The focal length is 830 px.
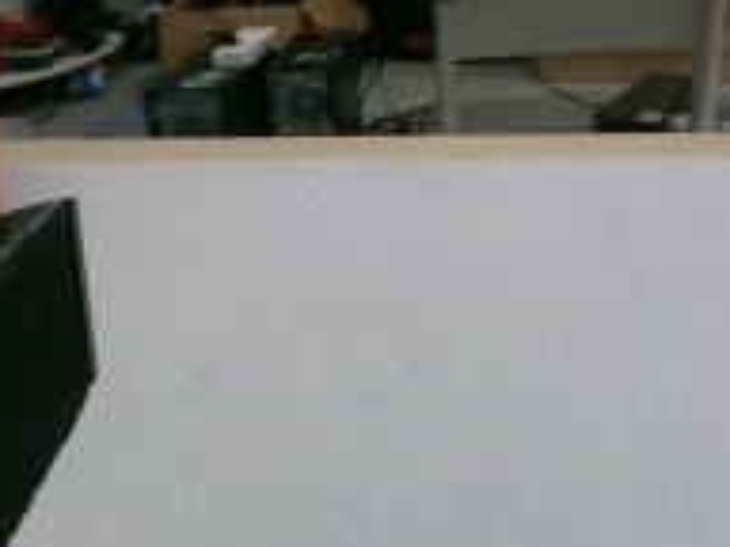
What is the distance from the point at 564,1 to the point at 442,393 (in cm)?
174.9

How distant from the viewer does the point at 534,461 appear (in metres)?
0.237

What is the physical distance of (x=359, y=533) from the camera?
0.719ft

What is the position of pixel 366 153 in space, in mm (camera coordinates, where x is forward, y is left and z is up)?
(496, -1, 73)

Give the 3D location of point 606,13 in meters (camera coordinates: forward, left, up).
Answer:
(1.848, -0.547, 0.592)

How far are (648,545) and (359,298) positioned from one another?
14.3cm

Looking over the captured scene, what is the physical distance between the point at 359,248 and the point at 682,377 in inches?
5.63

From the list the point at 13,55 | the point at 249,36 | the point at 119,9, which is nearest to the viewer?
the point at 249,36

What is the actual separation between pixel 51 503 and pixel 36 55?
3.022 m

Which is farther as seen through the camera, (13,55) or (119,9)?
(119,9)

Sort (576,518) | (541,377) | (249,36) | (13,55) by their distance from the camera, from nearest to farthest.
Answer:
(576,518), (541,377), (249,36), (13,55)

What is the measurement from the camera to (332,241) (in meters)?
0.364

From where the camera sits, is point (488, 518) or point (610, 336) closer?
point (488, 518)

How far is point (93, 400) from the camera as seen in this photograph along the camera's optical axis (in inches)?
10.91

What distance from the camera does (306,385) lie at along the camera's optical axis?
276 millimetres

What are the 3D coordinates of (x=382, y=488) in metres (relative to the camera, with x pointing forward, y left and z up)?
(0.233, -0.005, -0.059)

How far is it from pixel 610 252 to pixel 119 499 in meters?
0.209

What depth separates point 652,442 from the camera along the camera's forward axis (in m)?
0.241

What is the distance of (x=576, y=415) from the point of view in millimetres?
253

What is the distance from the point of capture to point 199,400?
0.273 metres

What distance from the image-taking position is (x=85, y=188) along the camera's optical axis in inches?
17.26

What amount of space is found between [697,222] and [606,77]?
248.1 centimetres

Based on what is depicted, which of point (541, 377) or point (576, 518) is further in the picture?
point (541, 377)
